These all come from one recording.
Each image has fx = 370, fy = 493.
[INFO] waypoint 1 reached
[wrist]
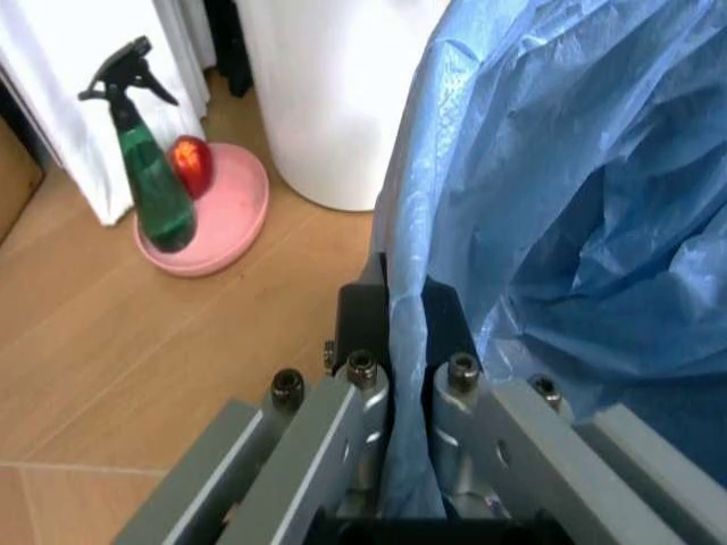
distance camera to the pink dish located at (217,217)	633mm
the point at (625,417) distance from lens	74mm
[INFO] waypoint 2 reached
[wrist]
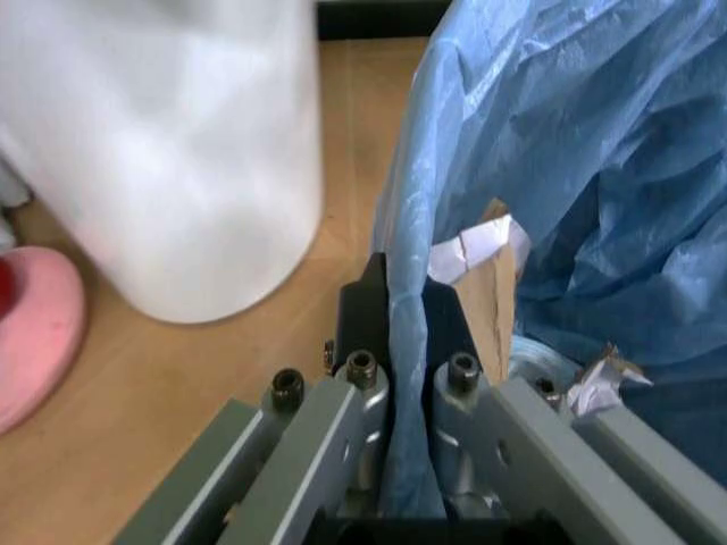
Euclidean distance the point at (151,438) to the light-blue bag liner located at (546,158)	453mm
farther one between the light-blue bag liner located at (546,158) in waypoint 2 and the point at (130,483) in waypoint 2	The point at (130,483) in waypoint 2
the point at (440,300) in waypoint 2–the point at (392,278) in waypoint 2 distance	19mm
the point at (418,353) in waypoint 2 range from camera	95mm
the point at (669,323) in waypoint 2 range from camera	205mm
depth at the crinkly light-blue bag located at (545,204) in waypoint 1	198mm
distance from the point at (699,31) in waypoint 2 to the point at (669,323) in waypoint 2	114mm
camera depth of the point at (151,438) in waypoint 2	425mm
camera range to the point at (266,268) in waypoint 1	585mm
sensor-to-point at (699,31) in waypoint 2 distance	152mm
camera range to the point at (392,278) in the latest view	105mm
